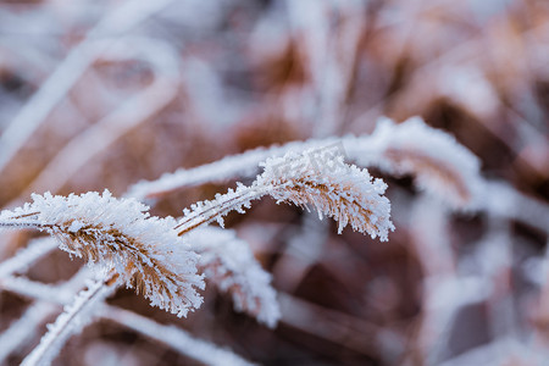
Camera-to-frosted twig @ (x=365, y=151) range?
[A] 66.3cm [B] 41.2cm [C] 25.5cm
[C]
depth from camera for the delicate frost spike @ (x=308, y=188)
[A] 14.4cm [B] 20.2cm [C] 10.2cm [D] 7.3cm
[B]
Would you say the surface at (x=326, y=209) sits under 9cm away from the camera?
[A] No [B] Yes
[A]
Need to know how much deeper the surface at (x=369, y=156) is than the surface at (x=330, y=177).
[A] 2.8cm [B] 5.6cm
[B]
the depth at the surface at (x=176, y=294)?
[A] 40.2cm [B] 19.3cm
[B]
